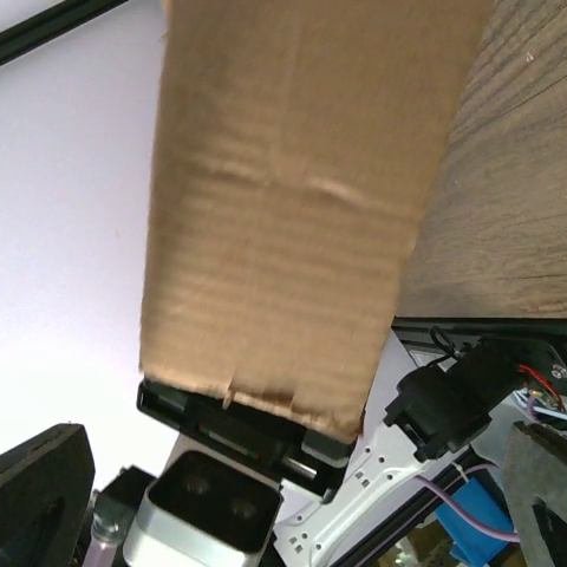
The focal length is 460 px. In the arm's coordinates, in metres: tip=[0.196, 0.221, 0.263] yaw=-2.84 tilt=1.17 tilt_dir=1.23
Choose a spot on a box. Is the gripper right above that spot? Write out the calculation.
Box: at (307, 111)
Spot straight below the gripper: (344, 416)
Offset right in the image ≈ -0.047 m
Offset up in the image ≈ 0.032 m
Image right, in the arm's axes = (cos(yaw), sin(yaw)) = (cos(-2.84), sin(-2.84)) = (-0.955, -0.297)
Image up, in the arm's axes = (-sin(yaw), cos(yaw)) = (0.297, -0.955)
Move = offset right × image right + offset up × image up = -0.047 × (-0.955, -0.297) + 0.032 × (0.297, -0.955) = (0.054, -0.017) m
New position = tip + move = (0.196, 0.221) + (0.054, -0.017) = (0.250, 0.204) m
Distance to move = √(0.054² + (-0.017)²) = 0.057 m
Lined up (within 0.02 m)? 0.057 ≥ 0.02, so no
